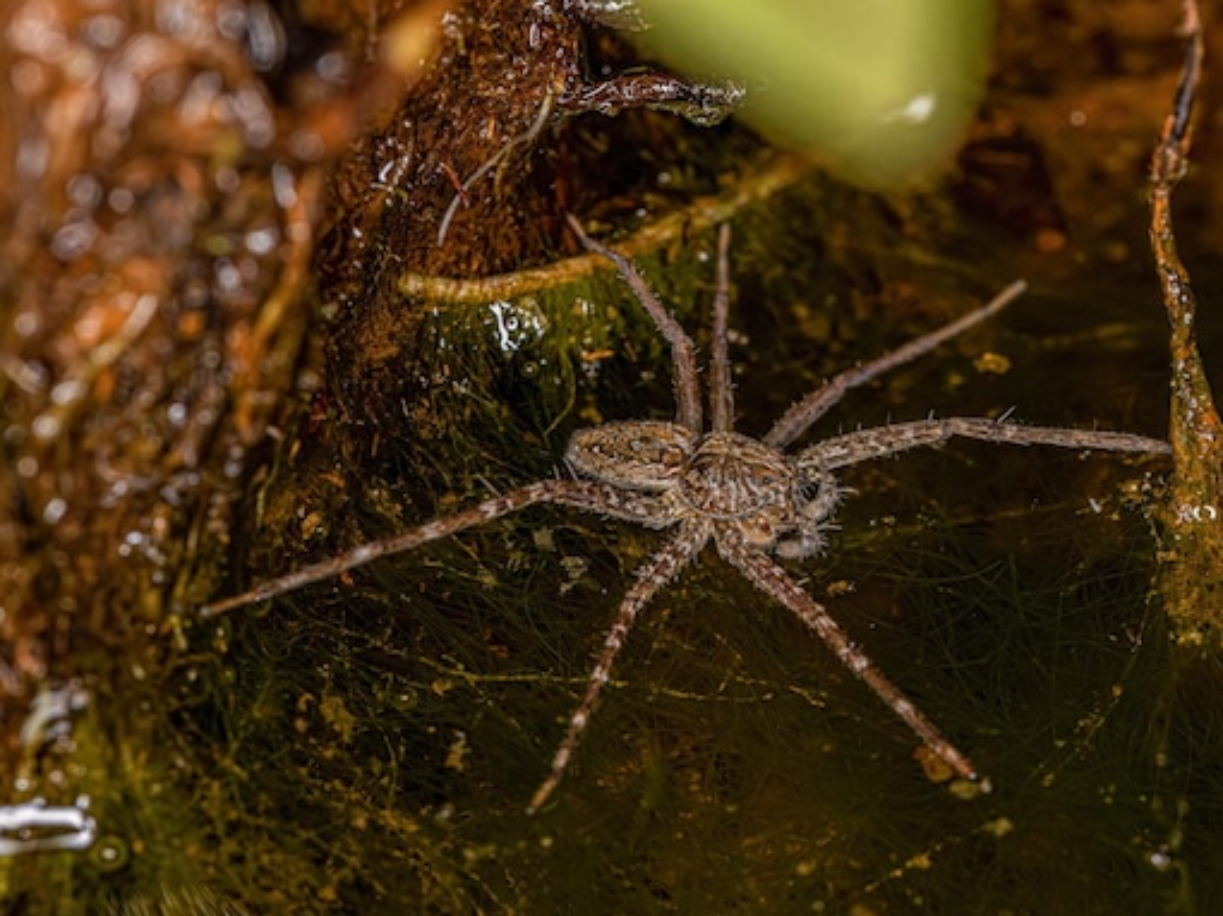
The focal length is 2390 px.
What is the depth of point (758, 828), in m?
0.136
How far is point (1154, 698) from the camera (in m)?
0.142
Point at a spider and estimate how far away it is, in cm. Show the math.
Pixel: (725, 492)
Opposite edges: (200, 615), (1164, 442)
Apparent size = √((1164 − 200)² + (615 − 442)²) = 979 px
Physical size ≈ 6.2 cm
Distance from the camera = focal length × physical size ÷ apparent size = 2390 × 6.2 ÷ 979 = 15.1 cm
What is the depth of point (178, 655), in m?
0.134
